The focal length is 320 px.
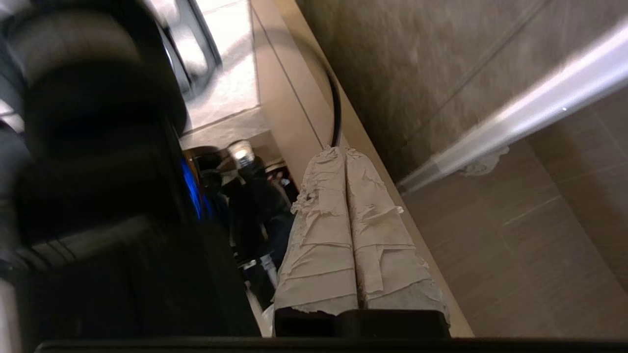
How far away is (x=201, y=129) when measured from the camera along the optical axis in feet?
4.450

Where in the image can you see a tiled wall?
(515,236)

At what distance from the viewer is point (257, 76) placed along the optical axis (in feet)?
3.783
